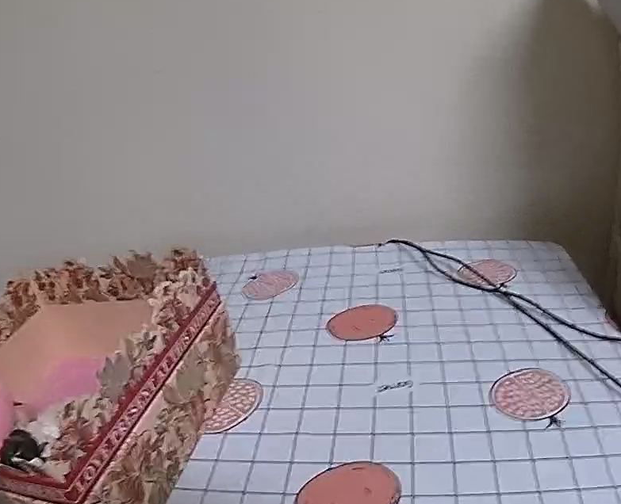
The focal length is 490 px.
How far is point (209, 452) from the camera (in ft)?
1.12

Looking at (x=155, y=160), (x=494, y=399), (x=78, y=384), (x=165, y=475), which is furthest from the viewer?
(x=155, y=160)

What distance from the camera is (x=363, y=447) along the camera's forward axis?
0.33 m

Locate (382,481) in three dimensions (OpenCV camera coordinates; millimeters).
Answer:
(50, 152, 298)

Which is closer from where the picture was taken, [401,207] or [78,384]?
[78,384]

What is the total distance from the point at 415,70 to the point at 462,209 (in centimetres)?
19.9

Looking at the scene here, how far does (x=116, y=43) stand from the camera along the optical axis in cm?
61.9

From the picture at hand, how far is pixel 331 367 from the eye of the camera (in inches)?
16.64

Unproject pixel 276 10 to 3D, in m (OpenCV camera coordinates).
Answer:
(-0.041, -0.321, 0.581)

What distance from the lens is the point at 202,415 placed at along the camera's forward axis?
1.188ft

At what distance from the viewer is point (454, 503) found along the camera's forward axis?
27.1 centimetres

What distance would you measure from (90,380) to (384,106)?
1.564ft

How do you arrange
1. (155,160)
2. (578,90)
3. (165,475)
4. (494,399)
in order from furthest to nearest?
(155,160), (578,90), (494,399), (165,475)

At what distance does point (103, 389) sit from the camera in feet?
0.84

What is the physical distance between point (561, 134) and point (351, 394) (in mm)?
459

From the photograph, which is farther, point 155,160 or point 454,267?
point 155,160

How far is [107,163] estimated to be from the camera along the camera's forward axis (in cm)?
69.5

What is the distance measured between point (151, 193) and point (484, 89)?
0.48 m

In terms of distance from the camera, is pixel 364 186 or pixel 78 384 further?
pixel 364 186

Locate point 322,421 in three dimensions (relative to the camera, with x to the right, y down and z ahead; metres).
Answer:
(0.010, 0.130, 0.360)

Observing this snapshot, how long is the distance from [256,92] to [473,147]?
0.951 ft

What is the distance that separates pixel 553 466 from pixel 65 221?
763mm

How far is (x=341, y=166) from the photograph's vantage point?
0.65m
